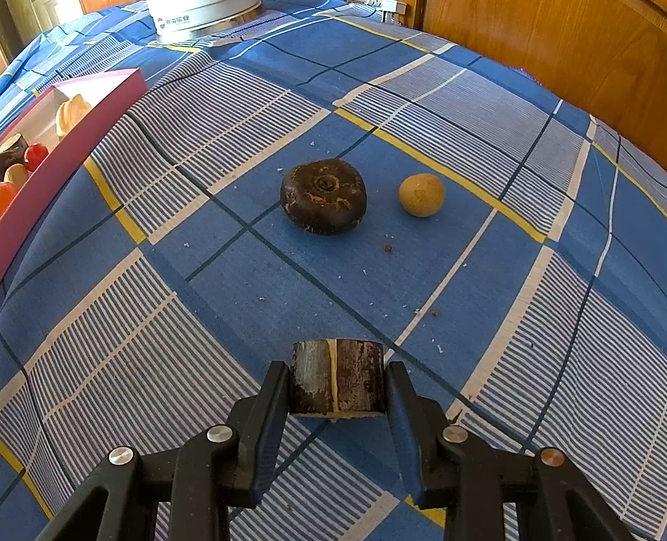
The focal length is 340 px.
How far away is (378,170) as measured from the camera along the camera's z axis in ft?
0.641

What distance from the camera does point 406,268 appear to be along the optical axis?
163 mm

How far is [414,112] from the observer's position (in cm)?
22.4

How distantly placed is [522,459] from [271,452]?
0.068 meters

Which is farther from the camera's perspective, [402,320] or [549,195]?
[549,195]

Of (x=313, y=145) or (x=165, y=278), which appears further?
(x=313, y=145)

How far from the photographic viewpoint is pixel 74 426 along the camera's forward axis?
11.3 cm

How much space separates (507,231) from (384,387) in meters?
0.122

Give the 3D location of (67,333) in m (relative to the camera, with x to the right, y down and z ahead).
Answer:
(-0.145, 0.033, 0.136)

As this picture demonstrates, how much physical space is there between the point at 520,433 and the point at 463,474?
8.5cm

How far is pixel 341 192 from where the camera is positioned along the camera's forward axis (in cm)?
15.7

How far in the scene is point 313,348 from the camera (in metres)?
0.110

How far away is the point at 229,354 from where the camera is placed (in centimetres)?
14.0

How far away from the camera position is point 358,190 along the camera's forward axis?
0.527ft

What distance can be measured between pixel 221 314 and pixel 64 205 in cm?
13.9

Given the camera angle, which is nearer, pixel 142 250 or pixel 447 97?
pixel 142 250

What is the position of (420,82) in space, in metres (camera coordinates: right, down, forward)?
(0.073, -0.162, 0.247)

